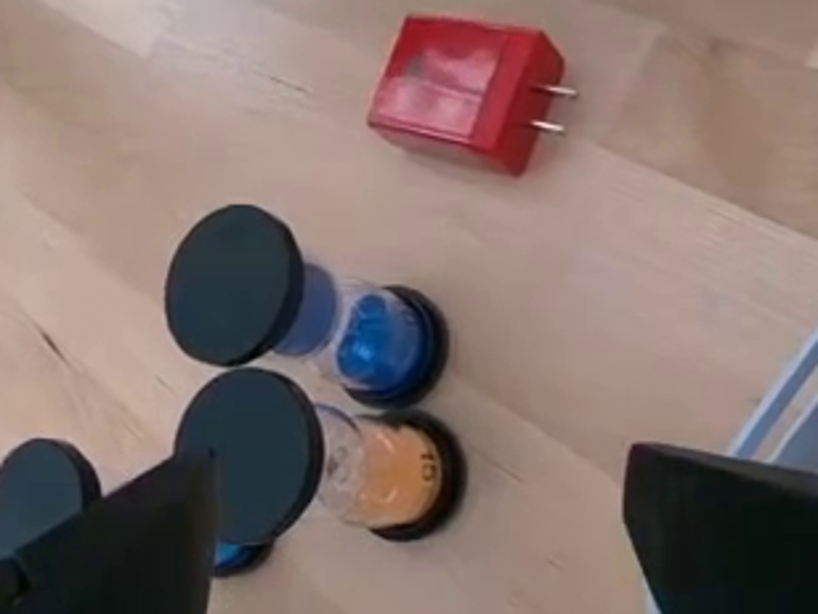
**Jaw opening for the red block at column 458, row 99?
A. 3 centimeters
B. 6 centimeters**
B. 6 centimeters

**Which of the red block at column 458, row 99 and the orange-sand timer at column 298, row 453 is at the greater distance from the camera?
A. the red block
B. the orange-sand timer**
A. the red block

